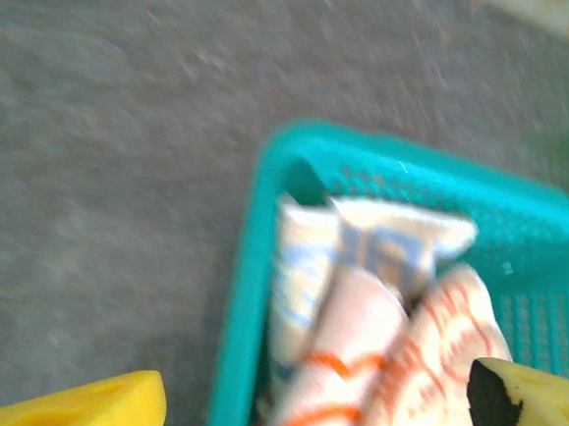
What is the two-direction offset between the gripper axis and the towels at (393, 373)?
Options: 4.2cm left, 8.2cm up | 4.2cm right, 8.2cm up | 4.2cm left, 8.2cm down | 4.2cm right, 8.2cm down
4.2cm right, 8.2cm down
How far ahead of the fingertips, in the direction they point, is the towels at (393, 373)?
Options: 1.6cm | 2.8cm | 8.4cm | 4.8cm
8.4cm
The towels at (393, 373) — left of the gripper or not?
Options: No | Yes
No
